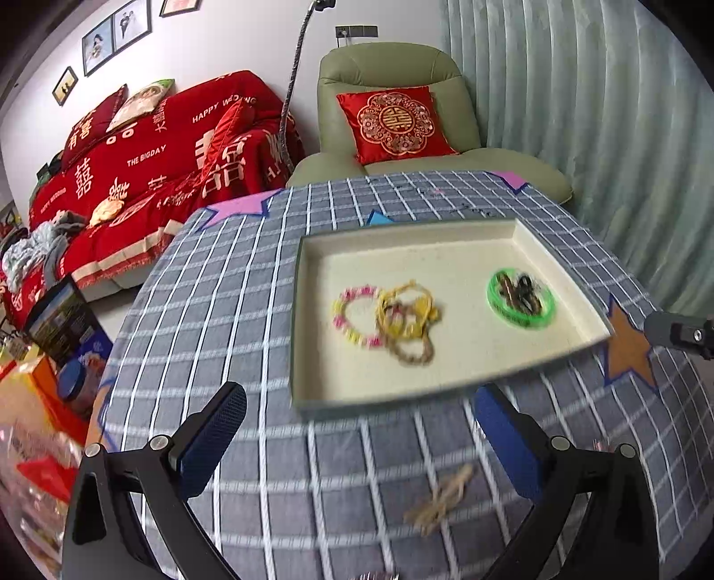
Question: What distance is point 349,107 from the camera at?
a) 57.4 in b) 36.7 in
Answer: b

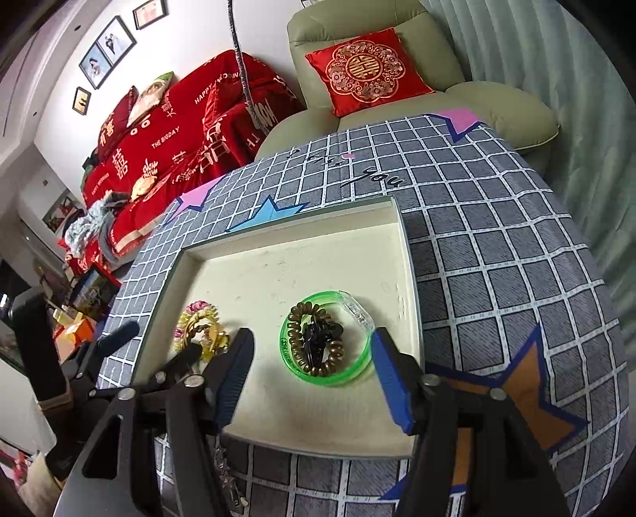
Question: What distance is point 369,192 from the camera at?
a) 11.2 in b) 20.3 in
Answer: a

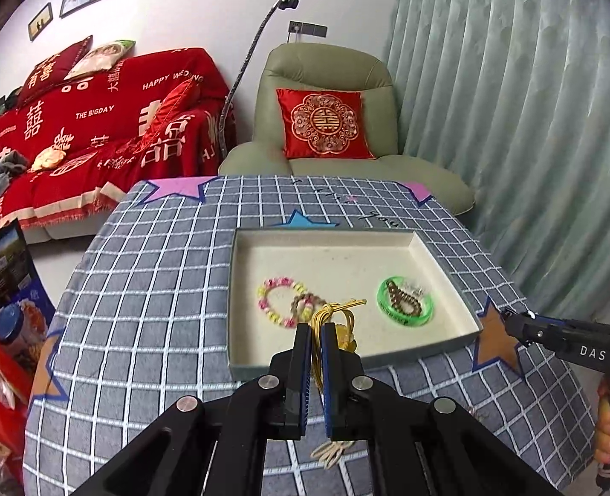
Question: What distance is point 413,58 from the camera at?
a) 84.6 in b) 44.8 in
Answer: b

